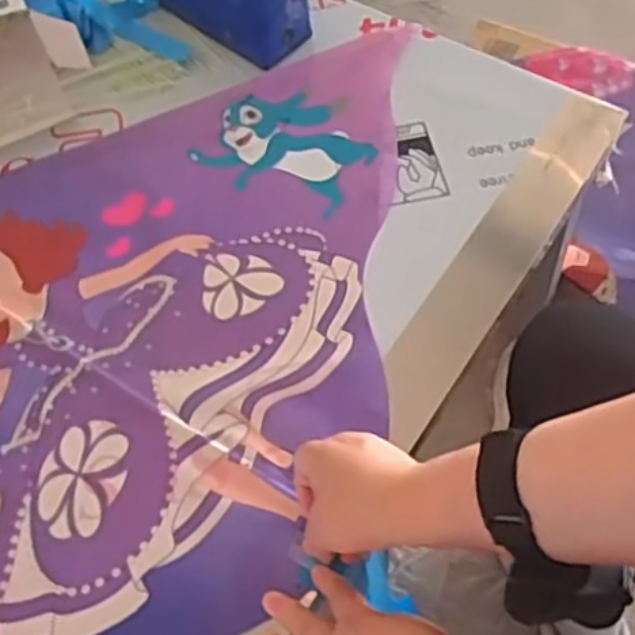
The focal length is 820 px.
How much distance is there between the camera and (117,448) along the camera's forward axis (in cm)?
62.4

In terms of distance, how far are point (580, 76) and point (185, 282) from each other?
764 mm

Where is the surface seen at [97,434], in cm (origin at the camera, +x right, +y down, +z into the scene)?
(-16.6, 8.8, 63.0)

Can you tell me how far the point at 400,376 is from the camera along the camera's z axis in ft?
2.068

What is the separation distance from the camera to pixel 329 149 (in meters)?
0.745

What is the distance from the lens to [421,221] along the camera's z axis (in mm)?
701

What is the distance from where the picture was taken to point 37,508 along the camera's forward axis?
0.608 metres

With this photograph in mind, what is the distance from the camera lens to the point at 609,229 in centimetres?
104.0

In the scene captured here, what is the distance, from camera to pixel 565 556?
0.418 m

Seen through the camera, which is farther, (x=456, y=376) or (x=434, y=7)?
(x=434, y=7)

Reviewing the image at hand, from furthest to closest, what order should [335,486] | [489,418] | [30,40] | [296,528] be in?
[489,418] → [30,40] → [296,528] → [335,486]

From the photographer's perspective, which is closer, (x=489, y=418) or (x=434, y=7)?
(x=489, y=418)

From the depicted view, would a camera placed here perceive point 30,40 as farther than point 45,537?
Yes

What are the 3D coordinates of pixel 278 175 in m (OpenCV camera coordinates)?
(-0.035, -0.129, 0.737)

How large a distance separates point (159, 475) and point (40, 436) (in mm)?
99

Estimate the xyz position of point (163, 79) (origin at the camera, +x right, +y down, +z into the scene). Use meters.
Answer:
(-0.151, -0.234, 0.796)

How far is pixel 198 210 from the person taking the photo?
0.723m

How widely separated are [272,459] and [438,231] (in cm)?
24.1

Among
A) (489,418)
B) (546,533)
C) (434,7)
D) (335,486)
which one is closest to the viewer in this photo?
(546,533)

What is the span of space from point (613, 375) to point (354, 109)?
1.149ft

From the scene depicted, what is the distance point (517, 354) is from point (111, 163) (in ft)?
1.338

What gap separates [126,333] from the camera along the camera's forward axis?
0.673 meters

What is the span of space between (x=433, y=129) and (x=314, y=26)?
0.606 ft
